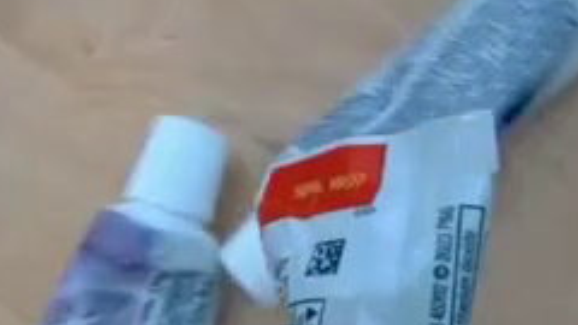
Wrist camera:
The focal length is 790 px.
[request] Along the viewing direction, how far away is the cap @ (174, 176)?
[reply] The depth is 15.7 cm.
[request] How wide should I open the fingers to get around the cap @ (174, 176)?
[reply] Somewhere near 1.6 cm.
